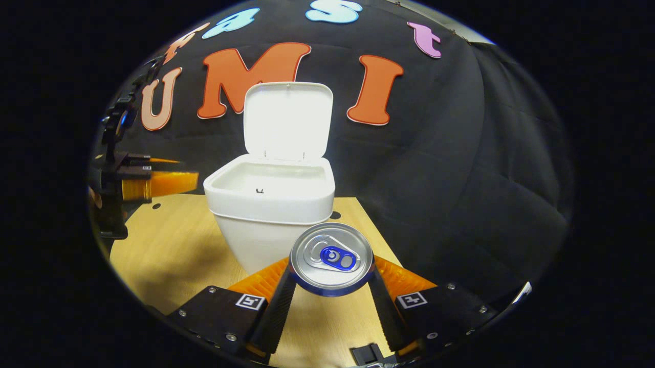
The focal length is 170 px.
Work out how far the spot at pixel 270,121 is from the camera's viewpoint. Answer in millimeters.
That's 302 mm.
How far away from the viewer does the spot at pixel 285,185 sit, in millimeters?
The camera is 384 mm from the spot at pixel 285,185.
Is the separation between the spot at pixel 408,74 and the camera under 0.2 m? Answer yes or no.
no
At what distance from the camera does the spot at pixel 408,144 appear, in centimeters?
55 cm, roughly.
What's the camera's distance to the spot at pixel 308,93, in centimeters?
Close to 27 cm.
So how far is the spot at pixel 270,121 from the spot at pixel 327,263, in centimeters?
Around 32 cm.
